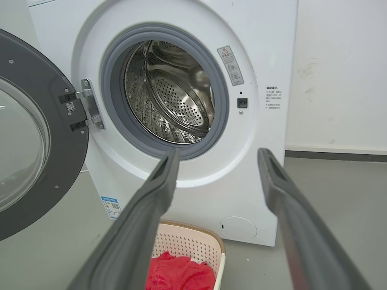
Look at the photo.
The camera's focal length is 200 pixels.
<question>Give the depth of the white washing machine seen at [265, 48] relative to the camera. (in inches) No need to be exact.</question>
<answer>14 inches.</answer>
<question>Give the depth of the cream perforated basket seen at [212, 245] relative to the camera. (in inches) No need to be exact.</question>
<answer>21 inches.</answer>
<question>Give the depth of point [354, 106] relative to the camera. (in inches) No need to be exact.</question>
<answer>33 inches.</answer>
